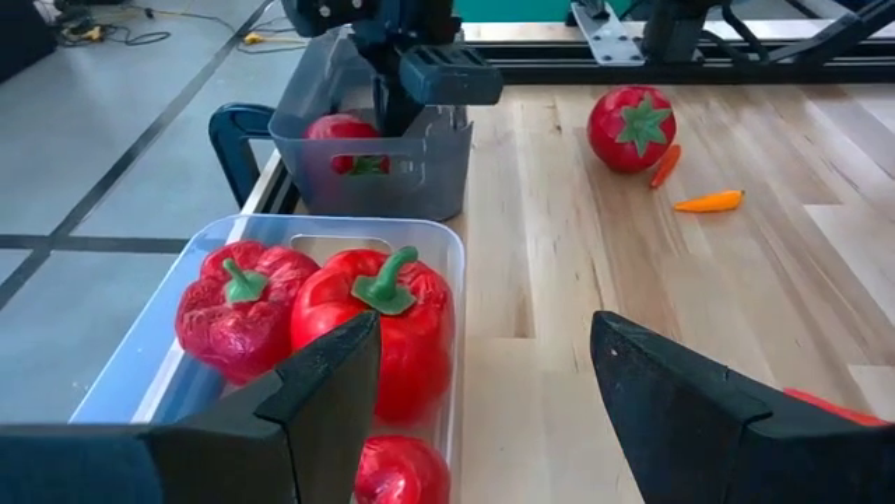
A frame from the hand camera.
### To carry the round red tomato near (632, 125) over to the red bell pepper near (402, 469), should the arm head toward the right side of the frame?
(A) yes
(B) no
B

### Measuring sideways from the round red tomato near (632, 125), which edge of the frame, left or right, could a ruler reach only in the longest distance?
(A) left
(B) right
A

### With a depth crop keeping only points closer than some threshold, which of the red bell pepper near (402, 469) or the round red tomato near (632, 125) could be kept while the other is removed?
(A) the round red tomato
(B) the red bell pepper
B

